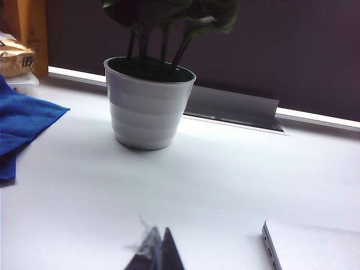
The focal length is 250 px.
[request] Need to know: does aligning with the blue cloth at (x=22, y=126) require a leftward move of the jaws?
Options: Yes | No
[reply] Yes
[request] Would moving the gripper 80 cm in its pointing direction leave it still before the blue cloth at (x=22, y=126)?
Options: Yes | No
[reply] No
